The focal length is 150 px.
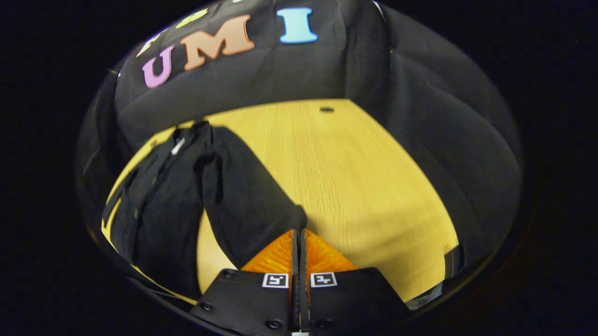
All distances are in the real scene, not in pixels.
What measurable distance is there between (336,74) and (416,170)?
594 millimetres

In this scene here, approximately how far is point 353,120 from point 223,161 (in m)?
0.398

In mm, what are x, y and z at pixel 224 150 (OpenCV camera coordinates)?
(-176, -93, 348)

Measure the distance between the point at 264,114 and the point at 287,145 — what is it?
28.7 cm

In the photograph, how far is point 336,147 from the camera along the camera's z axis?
1.058ft

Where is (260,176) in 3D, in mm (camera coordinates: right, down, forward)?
(-64, -13, 275)

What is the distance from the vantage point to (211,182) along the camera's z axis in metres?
0.267

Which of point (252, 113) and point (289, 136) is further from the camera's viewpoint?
point (252, 113)

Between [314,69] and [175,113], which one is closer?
[314,69]

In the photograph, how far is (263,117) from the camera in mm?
507

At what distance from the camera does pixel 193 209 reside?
0.226 metres

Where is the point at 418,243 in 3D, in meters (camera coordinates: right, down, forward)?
(0.181, 0.103, 0.154)

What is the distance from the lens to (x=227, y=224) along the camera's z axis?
20.6 cm

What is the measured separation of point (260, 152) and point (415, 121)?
0.766m

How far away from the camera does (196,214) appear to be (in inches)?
8.65

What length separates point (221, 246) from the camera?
180 millimetres

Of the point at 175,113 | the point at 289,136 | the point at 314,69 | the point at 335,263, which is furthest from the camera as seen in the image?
the point at 175,113

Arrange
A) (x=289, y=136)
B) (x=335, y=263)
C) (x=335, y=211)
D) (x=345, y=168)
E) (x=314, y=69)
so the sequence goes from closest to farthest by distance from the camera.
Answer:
(x=335, y=263)
(x=335, y=211)
(x=345, y=168)
(x=289, y=136)
(x=314, y=69)

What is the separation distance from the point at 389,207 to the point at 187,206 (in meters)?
0.348

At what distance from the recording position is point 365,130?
14.59 inches

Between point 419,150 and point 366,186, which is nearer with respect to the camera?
point 366,186

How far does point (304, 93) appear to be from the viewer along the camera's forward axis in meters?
0.595

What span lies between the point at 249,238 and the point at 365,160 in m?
0.263
